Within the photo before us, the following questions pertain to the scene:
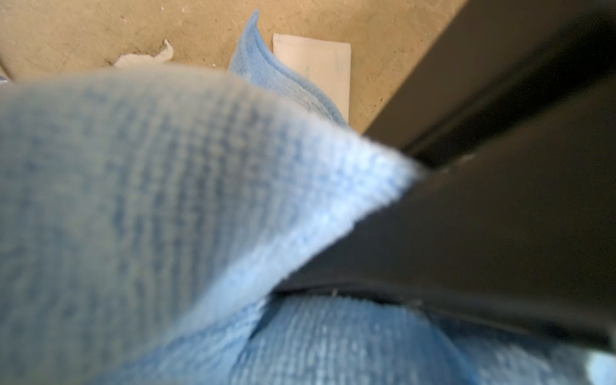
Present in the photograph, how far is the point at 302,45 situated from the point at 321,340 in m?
0.15

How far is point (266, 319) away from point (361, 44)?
0.532 feet

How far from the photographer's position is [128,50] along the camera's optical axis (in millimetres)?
118

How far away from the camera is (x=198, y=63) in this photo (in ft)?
0.41

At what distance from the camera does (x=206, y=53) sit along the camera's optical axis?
12.6 cm

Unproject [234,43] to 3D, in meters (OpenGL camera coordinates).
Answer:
(-0.043, 0.082, -0.130)

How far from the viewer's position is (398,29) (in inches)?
6.19

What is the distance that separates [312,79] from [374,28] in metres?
0.07

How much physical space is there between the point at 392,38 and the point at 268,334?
0.601 feet

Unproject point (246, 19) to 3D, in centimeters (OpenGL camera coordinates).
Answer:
(-3.7, 10.1, -13.6)

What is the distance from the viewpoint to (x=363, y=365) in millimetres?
49

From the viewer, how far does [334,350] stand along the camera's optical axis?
5.0cm

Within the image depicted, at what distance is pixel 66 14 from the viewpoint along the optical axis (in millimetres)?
116

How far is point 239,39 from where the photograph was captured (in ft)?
0.43

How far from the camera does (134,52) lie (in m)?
0.12

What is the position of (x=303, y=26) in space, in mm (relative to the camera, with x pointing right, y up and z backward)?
(-2, 101, -143)

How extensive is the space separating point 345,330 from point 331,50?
0.15m

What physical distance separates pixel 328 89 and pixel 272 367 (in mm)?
130

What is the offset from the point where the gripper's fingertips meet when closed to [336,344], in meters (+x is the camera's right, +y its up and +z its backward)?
(0.007, 0.016, 0.044)
